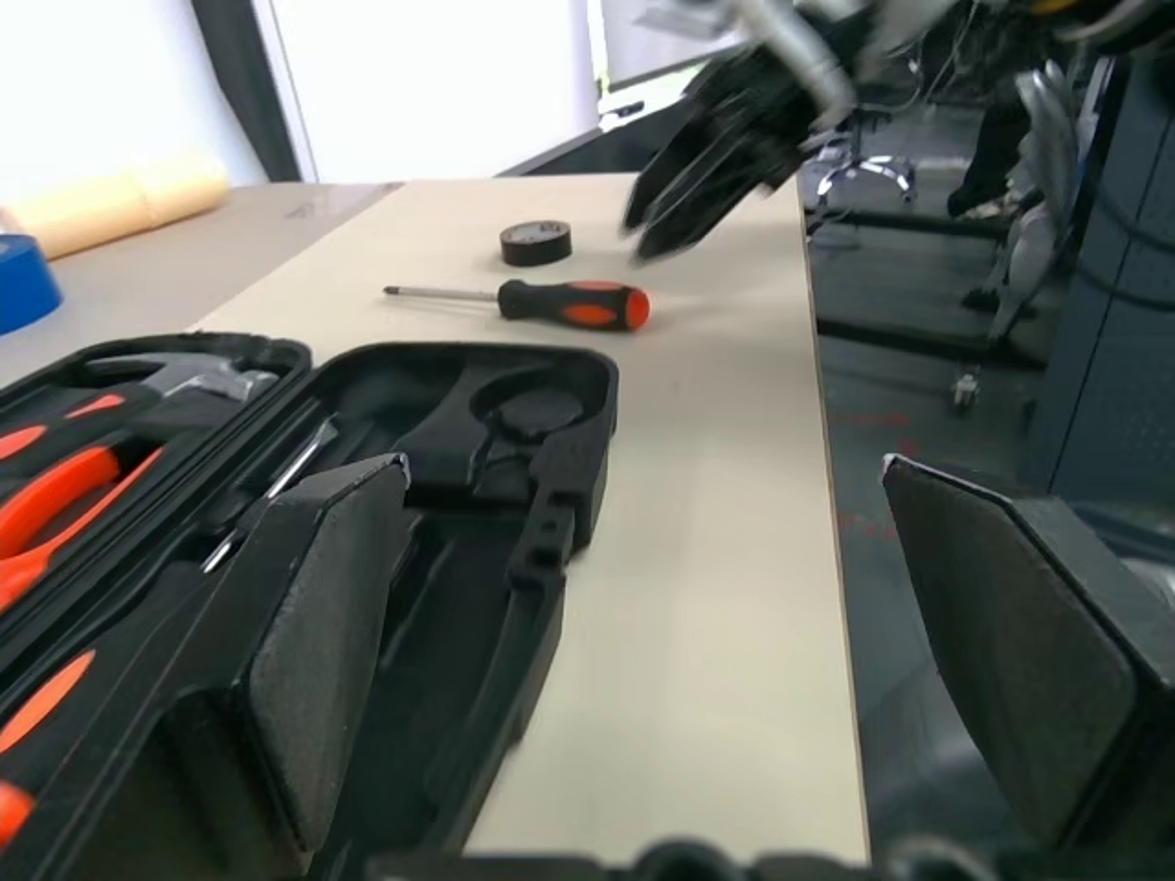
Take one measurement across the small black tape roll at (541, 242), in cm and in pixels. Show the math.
Physical size ~ 4.6 cm
Endpoints: (502, 247), (569, 240)
Size in pixels = sqrt((569 - 502)**2 + (247 - 240)**2) = 67 px
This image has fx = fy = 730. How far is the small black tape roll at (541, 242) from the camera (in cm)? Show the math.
Depth = focal length * physical size / size in pixels = 730 * 4.6 / 67 = 50.1 cm
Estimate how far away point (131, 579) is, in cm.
22.1
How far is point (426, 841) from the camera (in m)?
0.144
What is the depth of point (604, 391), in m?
0.295
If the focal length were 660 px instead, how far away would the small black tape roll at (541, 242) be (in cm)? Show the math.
Depth = focal length * physical size / size in pixels = 660 * 4.6 / 67 = 45.3 cm
